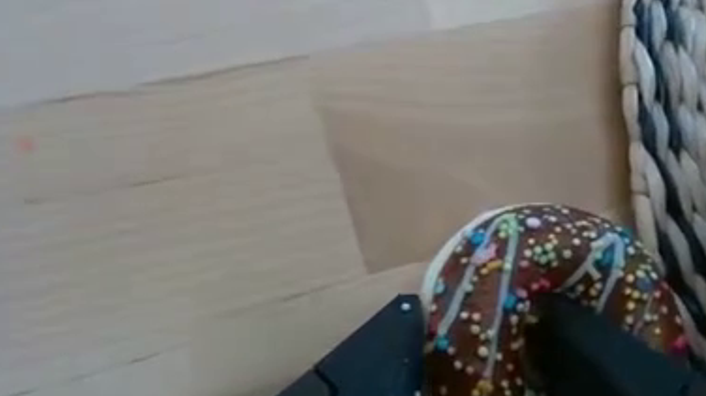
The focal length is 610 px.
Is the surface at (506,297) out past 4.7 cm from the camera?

Yes

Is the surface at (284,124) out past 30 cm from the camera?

No

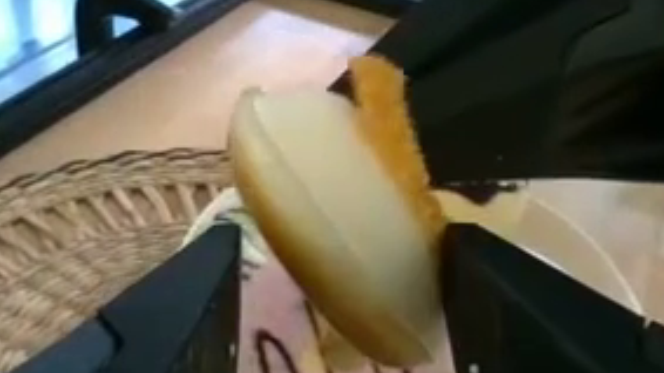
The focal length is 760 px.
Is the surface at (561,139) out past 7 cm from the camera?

Yes

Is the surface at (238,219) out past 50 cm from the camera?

No

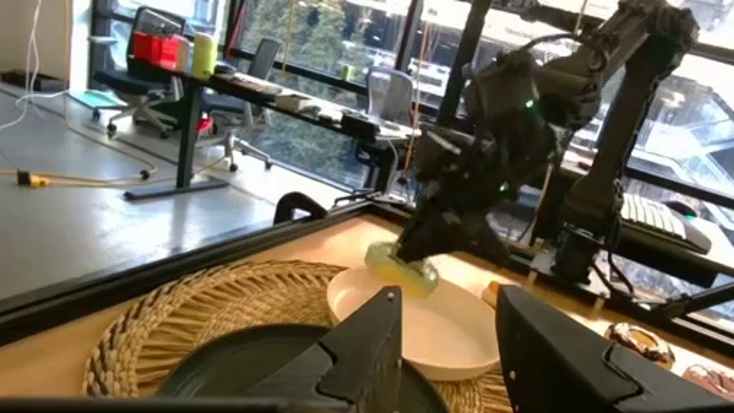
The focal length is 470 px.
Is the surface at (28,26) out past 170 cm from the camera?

Yes

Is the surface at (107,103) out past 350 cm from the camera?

Yes

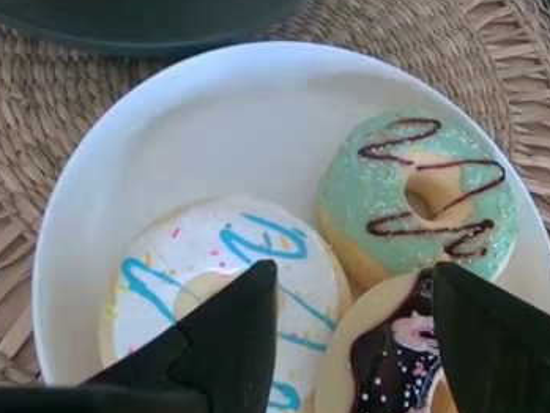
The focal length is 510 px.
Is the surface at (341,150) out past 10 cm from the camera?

Yes

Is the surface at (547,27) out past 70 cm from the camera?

No

